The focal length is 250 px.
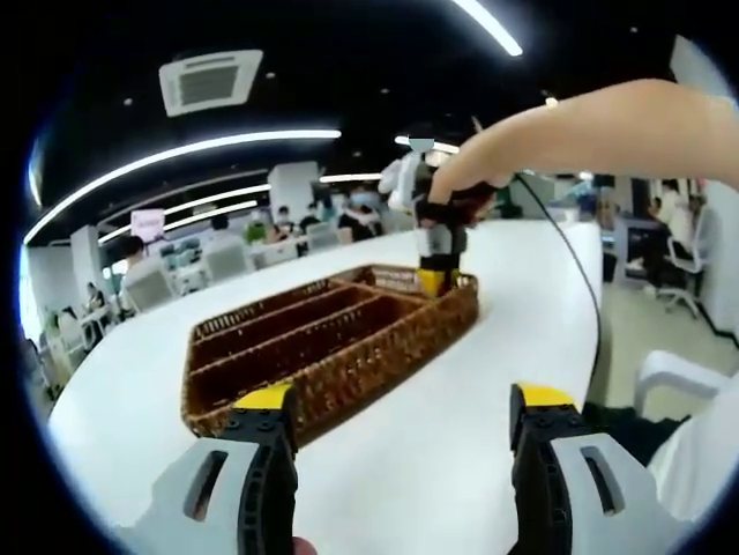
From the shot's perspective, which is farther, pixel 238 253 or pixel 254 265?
pixel 254 265

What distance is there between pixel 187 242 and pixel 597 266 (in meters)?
4.598

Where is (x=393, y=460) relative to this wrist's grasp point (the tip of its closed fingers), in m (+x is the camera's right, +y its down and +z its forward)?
(0.002, 0.063, 0.004)

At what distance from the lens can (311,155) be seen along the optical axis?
144.76 inches

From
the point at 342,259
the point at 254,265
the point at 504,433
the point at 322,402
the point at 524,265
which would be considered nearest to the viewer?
the point at 504,433

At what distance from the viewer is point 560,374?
6.71 inches

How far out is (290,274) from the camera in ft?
2.557

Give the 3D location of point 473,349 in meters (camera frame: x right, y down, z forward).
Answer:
(0.083, 0.068, 0.240)

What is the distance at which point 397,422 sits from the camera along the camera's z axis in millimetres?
163

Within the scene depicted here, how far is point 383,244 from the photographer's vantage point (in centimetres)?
109.8

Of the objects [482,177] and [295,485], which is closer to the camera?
[295,485]

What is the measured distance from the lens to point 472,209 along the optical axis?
0.972 ft

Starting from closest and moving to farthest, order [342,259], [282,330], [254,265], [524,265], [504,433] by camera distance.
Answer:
[504,433] < [282,330] < [524,265] < [342,259] < [254,265]

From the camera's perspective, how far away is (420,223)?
0.277 meters

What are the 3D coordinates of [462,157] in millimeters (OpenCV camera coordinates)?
(76, -142, 240)

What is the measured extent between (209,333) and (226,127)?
3.280 meters

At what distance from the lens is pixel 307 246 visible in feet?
8.569

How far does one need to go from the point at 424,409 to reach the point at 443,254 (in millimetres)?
180

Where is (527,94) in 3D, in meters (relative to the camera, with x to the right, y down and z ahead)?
(1.865, -2.672, 2.260)

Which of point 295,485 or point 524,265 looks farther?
point 524,265

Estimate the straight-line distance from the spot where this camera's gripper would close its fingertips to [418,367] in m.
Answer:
0.110

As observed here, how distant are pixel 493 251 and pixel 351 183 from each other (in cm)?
396.6

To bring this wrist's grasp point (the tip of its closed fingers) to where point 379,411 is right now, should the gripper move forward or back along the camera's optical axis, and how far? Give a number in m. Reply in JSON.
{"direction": "forward", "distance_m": 0.053}

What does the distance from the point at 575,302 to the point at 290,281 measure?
0.693m

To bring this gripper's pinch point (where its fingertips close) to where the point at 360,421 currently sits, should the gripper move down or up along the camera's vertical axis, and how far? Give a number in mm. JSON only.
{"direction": "down", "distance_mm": 55}

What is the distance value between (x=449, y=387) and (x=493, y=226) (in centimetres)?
136.4

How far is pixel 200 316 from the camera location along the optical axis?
476mm
